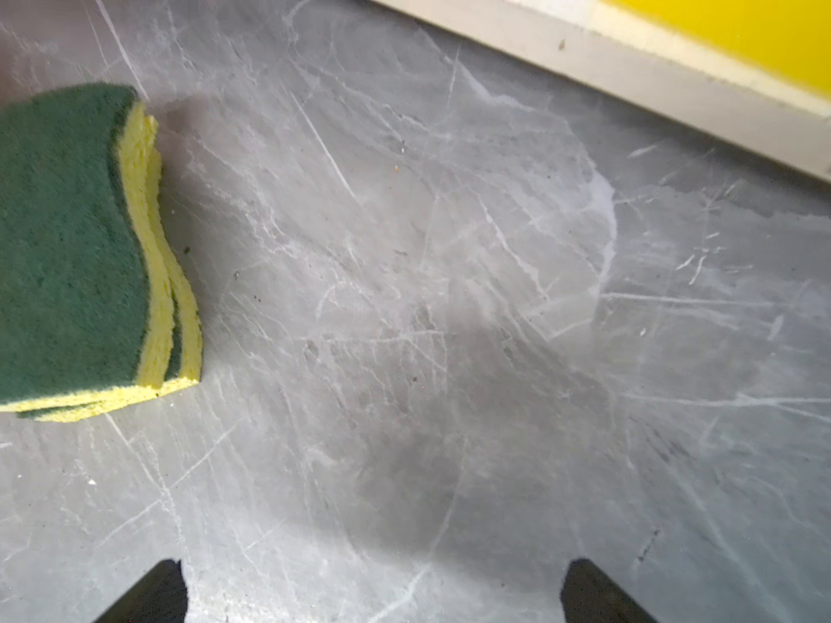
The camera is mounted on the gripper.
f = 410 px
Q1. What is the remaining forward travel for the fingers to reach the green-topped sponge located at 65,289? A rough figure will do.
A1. Around 7 centimetres to go.

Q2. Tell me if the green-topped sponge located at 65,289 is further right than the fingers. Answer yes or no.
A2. No

